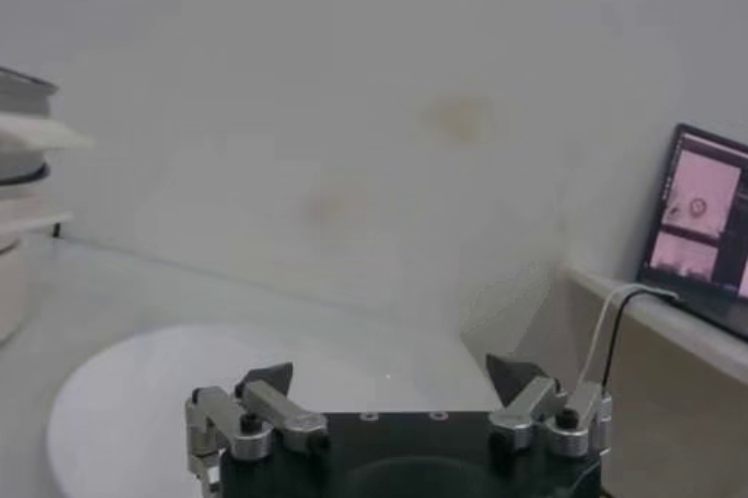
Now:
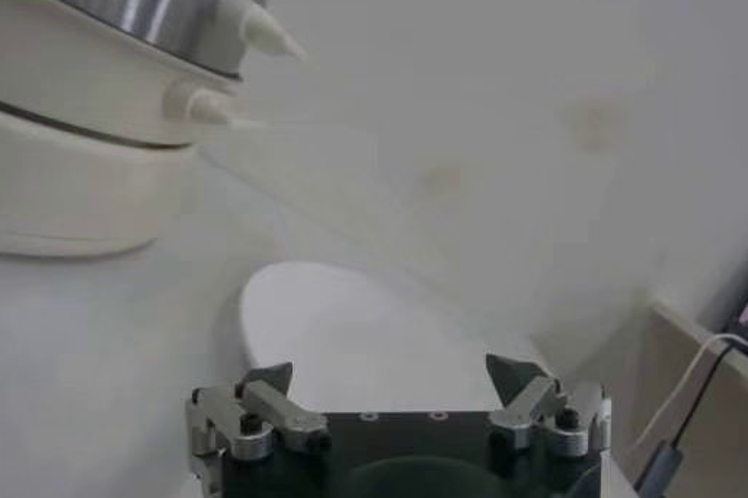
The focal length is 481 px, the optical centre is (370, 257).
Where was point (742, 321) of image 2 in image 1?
[654, 265]
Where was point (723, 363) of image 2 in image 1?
[624, 315]
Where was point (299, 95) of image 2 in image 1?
[167, 163]
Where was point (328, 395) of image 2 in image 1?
[164, 458]
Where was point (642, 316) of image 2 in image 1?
[560, 286]
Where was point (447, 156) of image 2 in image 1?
[325, 183]
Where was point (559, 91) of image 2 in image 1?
[412, 95]
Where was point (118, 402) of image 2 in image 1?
out of view
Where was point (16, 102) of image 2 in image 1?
out of view
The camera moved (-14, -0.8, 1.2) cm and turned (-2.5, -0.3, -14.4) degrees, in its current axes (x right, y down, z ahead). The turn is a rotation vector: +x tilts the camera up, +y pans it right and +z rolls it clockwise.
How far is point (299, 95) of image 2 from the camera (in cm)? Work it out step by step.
Match in image 1: (167, 163)
Lens distortion: small
Without the rotation = (167, 163) rotated by (2.5, 0.3, 14.4) degrees = (200, 94)
Disparity in x = 200 - 299 = -99 px
Pixels from centre = 200 - 370 = -170 px
Depth = (focal length · move right - pixels from centre · move ahead) / disparity = (481 · (-14) - (-170) · 1.2) / (-99) = (-6734 - (-204)) / (-99) = -6530 / (-99) = 66.0 cm
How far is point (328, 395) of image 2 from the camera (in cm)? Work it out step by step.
Match in image 1: (164, 458)
Lens distortion: small
Without the rotation = (164, 458) rotated by (2.5, 0.3, 14.4) degrees = (130, 378)
Disparity in x = 130 - 328 = -198 px
Pixels from centre = 130 - 370 = -240 px
Depth = (focal length · move right - pixels from centre · move ahead) / disparity = (481 · (-14) - (-240) · 1.2) / (-198) = (-6734 - (-288)) / (-198) = -6446 / (-198) = 32.6 cm
